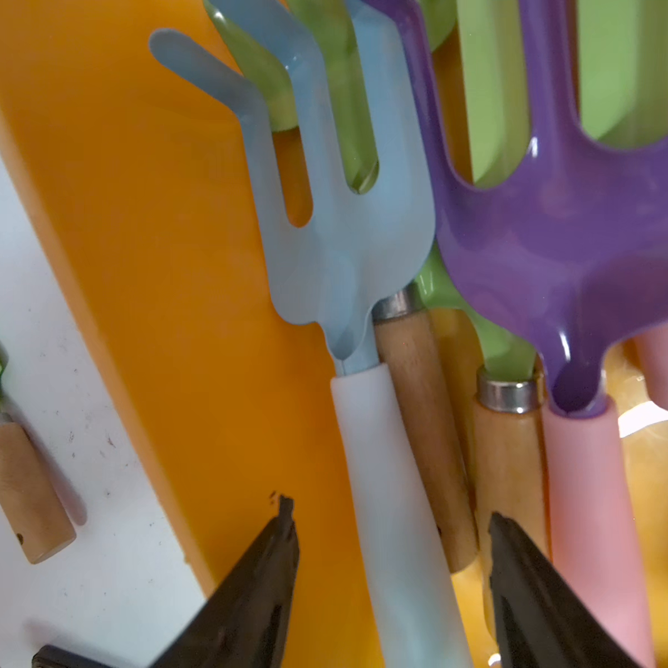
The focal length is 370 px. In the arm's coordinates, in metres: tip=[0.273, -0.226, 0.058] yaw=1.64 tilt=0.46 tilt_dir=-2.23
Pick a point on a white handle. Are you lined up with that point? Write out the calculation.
White handle: pixel (391, 463)
Going straight down, the gripper lands at: (388, 539)
Offset right in the picture ≈ -0.001 m
Offset up in the picture ≈ 0.017 m
Picture right, in the arm's axes = (cos(yaw), sin(yaw)) = (cos(1.64), sin(1.64)) = (-0.069, 0.998)
Picture up, in the arm's axes = (-sin(yaw), cos(yaw)) = (-0.998, -0.069)
Move = offset right × picture right + offset up × picture up = -0.001 × (-0.069, 0.998) + 0.017 × (-0.998, -0.069) = (-0.017, -0.002) m
Target = tip + move = (0.273, -0.226) + (-0.017, -0.002) = (0.256, -0.228) m
Length of the move = √((-0.017)² + (-0.002)²) = 0.017 m
Lined up (within 0.02 m)? 0.017 < 0.02, so yes
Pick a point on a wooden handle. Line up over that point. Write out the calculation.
Wooden handle: pixel (24, 490)
Going straight down, the gripper lands at: (388, 539)
Offset right in the picture ≈ -0.237 m
Offset up in the picture ≈ -0.058 m, after correcting for the viewing angle (in raw pixels, the point is above the landing spot)
Picture right, in the arm's axes = (cos(yaw), sin(yaw)) = (cos(1.64), sin(1.64)) = (-0.069, 0.998)
Picture up, in the arm's axes = (-sin(yaw), cos(yaw)) = (-0.998, -0.069)
Move = offset right × picture right + offset up × picture up = -0.237 × (-0.069, 0.998) + (-0.058) × (-0.998, -0.069) = (0.074, -0.233) m
Target = tip + move = (0.273, -0.226) + (0.074, -0.233) = (0.347, -0.459) m
Length of the move = √(0.074² + (-0.233)²) = 0.244 m
Lined up to begin with (within 0.02 m)? 0.244 ≥ 0.02, so no
